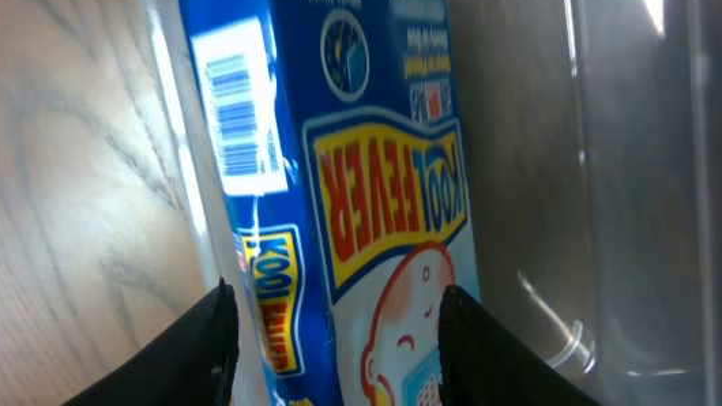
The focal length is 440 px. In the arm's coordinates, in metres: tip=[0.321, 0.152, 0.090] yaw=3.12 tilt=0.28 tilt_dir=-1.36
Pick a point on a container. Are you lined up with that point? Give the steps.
Container: at (612, 8)
Where the gripper would land: (338, 314)
Offset right in the picture ≈ 0.100 m
Offset up in the picture ≈ 0.081 m
Picture right, in the arm's axes = (cos(yaw), sin(yaw)) = (cos(3.12), sin(3.12)) = (-1.000, 0.022)
Picture up, in the arm's axes = (-sin(yaw), cos(yaw)) = (-0.022, -1.000)
Move = offset right * picture right + offset up * picture up = 0.100 * (-1.000, 0.022) + 0.081 * (-0.022, -1.000) = (-0.102, -0.079) m
New position = tip + move = (0.321, 0.152) + (-0.102, -0.079) = (0.219, 0.073) m
Distance to move = sqrt((-0.102)^2 + (-0.079)^2) = 0.129 m
Lined up (within 0.02 m)? 0.129 >= 0.02, so no
